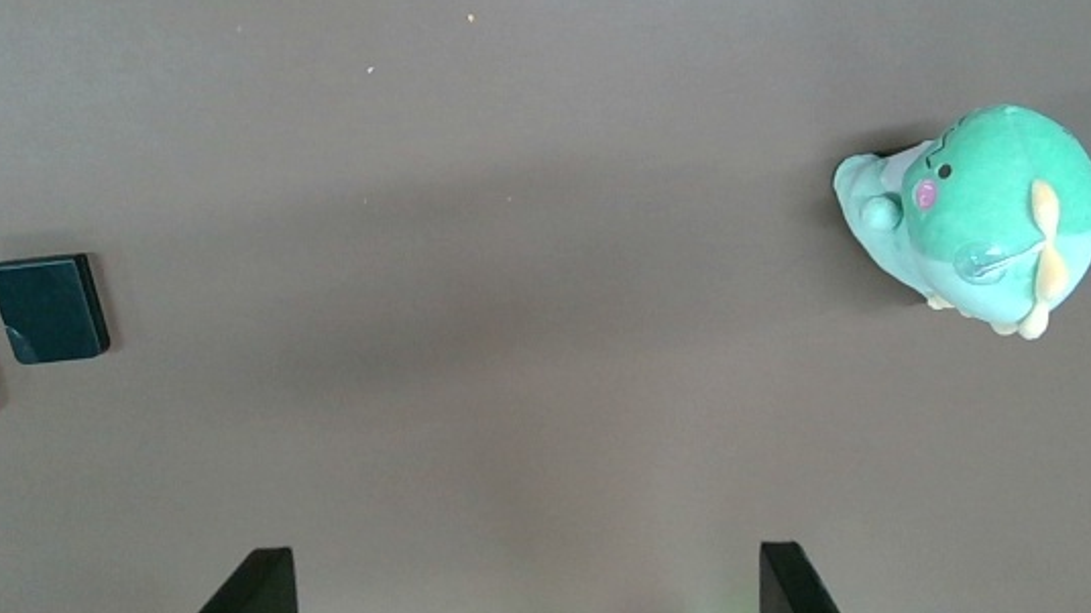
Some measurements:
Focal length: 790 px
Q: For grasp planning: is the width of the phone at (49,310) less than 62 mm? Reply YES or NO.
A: NO
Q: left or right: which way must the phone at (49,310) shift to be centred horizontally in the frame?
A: right
